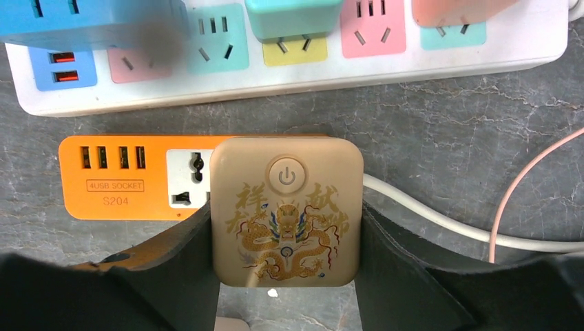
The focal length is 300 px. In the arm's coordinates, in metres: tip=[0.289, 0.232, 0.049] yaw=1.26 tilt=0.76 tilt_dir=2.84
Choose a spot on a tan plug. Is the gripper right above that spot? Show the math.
Tan plug: at (286, 207)
Spot straight below the gripper: (288, 200)
Gap right in the picture ≈ 0.000 m
Gap up in the picture ≈ 0.007 m, ignoring height (the point only appears below the landing spot because of the viewpoint)
Picture right, in the arm's axes = (cos(yaw), sin(yaw)) = (cos(1.26), sin(1.26)) = (0.306, 0.952)
Picture up, in the arm's axes = (-sin(yaw), cos(yaw)) = (-0.952, 0.306)
Move = gap right * picture right + gap up * picture up = 0.000 * (0.306, 0.952) + 0.007 * (-0.952, 0.306) = (-0.007, 0.002) m
Target = tip + move = (0.289, 0.232) + (-0.007, 0.002) = (0.282, 0.234) m
Distance to move = sqrt((-0.007)^2 + 0.002^2) = 0.007 m
Lined up (within 0.02 m)? 0.007 < 0.02, so yes
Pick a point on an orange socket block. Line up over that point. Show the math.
Orange socket block: at (113, 182)
Spot straight below the gripper: (288, 200)
Gap right in the picture ≈ -0.099 m
Gap up in the picture ≈ 0.006 m
Picture right, in the arm's axes = (cos(yaw), sin(yaw)) = (cos(1.26), sin(1.26)) = (0.306, 0.952)
Picture up, in the arm's axes = (-sin(yaw), cos(yaw)) = (-0.952, 0.306)
Move = gap right * picture right + gap up * picture up = -0.099 * (0.306, 0.952) + 0.006 * (-0.952, 0.306) = (-0.036, -0.092) m
Target = tip + move = (0.289, 0.232) + (-0.036, -0.092) = (0.253, 0.140) m
Distance to move = sqrt((-0.036)^2 + (-0.092)^2) = 0.099 m
Lined up before moving (within 0.02 m)? 0.099 >= 0.02, so no
